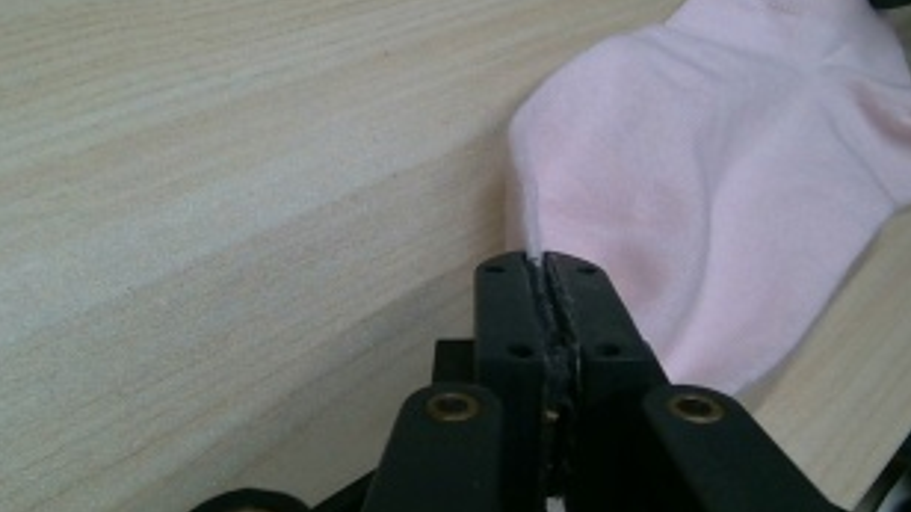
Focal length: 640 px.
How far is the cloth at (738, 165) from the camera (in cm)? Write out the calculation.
True size: about 7.5 cm
Opposite edges: (617, 37), (841, 274)
Apparent size = sqrt((841 - 617)^2 + (274 - 37)^2) = 326 px
Distance = focal length * true size / apparent size = 640 * 7.5 / 326 = 14.7 cm
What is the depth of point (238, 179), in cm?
11.8
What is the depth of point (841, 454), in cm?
13.5
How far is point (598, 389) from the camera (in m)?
0.069
